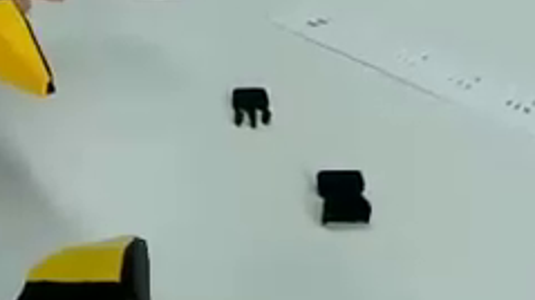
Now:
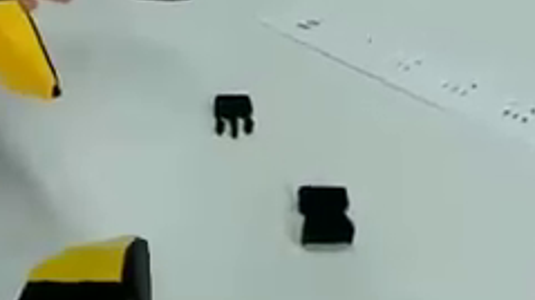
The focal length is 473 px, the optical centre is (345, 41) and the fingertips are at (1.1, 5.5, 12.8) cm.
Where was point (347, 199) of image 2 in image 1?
[363, 181]
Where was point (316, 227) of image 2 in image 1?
[335, 207]
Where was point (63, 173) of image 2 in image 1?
[60, 169]
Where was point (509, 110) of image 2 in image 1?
[511, 101]
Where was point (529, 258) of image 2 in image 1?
[531, 258]
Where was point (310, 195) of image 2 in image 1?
[327, 179]
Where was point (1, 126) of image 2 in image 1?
out of view
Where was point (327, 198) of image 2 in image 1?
[344, 181]
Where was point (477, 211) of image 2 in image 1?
[484, 196]
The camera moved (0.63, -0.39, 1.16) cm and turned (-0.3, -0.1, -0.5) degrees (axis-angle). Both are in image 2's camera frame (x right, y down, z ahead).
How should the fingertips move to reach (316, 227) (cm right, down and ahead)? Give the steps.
In image 1: (335, 207)
Lens distortion: too large to triangulate
Depth ≈ 16.7 cm
Right of the camera ≈ -1.1 cm
Down from the camera ≈ 7.0 cm
From the fingertips = (right, down, depth) - fingertips = (-1.1, 7.0, 16.7) - (1.1, 5.5, 12.8) = (-2.2, 1.5, 3.9) cm
Is that point where the fingertips would close? no
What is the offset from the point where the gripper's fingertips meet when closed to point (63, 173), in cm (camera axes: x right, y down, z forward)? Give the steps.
In image 1: (60, 169)
Lens distortion: too large to triangulate
Depth ≈ 17.6 cm
Right of the camera ≈ -12.4 cm
Down from the camera ≈ 5.8 cm
From the fingertips = (right, down, depth) - fingertips = (-12.4, 5.8, 17.6) - (1.1, 5.5, 12.8) = (-13.5, 0.3, 4.8) cm
Is that point where the fingertips would close? no
